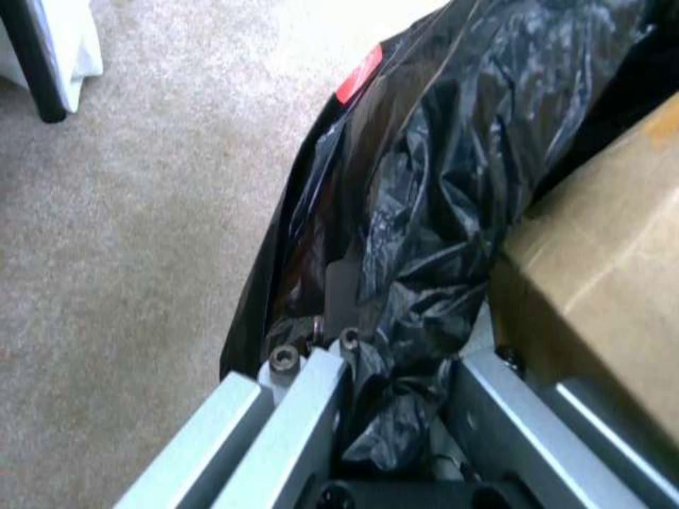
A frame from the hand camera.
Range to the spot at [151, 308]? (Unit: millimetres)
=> 377 millimetres
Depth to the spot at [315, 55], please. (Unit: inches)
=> 25.5 inches
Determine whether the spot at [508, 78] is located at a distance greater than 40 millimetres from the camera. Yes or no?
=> yes
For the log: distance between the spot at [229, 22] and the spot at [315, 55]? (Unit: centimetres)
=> 15.7 centimetres
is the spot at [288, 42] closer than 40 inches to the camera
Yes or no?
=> yes
